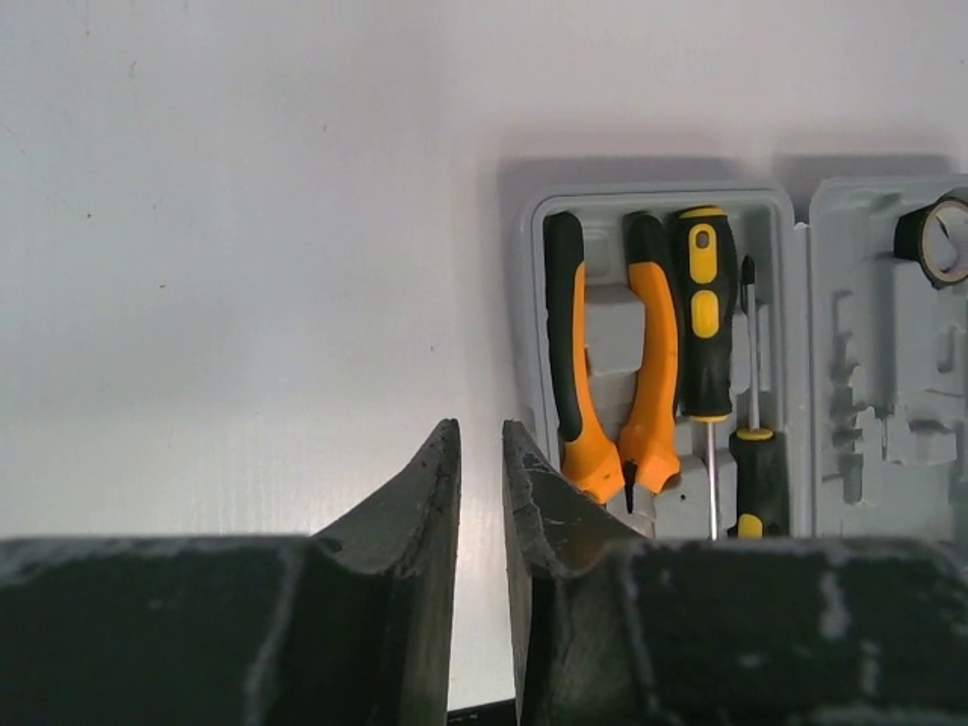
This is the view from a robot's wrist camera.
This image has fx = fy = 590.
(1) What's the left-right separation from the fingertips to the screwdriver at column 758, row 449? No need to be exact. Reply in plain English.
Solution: The left-right offset of the screwdriver at column 758, row 449 with respect to the end effector is 115 millimetres right.
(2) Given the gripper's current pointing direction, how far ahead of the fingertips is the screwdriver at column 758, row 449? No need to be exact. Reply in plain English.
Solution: Along where the gripper points, the separation between its tips and the screwdriver at column 758, row 449 is 47 millimetres.
